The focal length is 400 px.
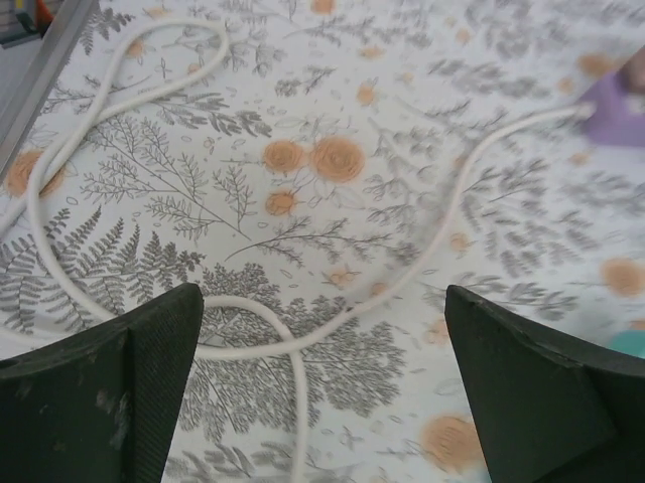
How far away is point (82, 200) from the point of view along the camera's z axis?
0.28m

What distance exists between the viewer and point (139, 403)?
100 mm

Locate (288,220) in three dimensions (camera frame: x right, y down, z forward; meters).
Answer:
(-0.021, -0.015, 0.279)

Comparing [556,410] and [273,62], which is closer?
[556,410]

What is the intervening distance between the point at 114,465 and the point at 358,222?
0.22 metres

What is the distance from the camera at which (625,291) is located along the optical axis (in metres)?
0.27

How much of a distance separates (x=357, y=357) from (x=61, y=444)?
7.60 inches

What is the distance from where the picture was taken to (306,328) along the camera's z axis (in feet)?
0.83

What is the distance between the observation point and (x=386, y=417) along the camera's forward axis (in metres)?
0.24

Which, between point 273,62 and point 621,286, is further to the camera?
point 273,62

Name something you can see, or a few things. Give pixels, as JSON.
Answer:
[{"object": "thin white cable", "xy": [90, 119]}]

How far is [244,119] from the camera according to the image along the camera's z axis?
1.009 feet

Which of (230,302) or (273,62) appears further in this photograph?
(273,62)

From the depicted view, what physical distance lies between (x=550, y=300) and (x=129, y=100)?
343 millimetres

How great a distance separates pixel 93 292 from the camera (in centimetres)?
25.3

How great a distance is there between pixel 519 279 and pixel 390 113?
0.16m

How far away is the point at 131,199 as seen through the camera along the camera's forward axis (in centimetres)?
27.8

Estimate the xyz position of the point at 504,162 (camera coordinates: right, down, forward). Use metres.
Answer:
(0.146, -0.063, 0.308)
